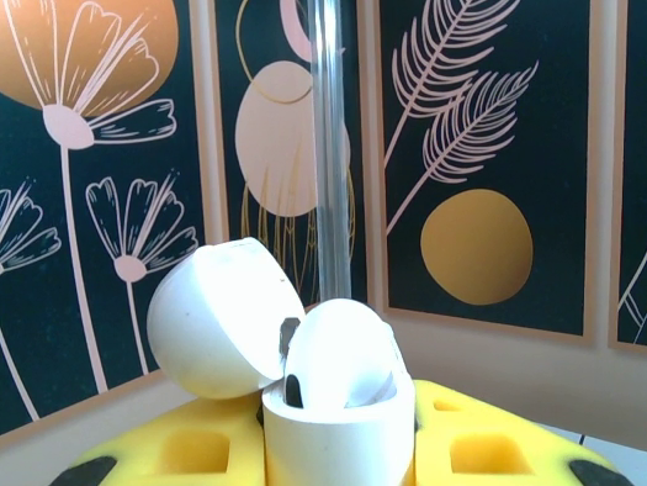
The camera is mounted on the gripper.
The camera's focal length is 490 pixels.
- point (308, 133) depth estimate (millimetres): 835
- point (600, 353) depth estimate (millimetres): 658
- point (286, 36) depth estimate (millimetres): 774
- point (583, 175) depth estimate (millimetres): 638
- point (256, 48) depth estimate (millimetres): 725
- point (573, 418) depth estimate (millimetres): 687
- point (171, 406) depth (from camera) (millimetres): 643
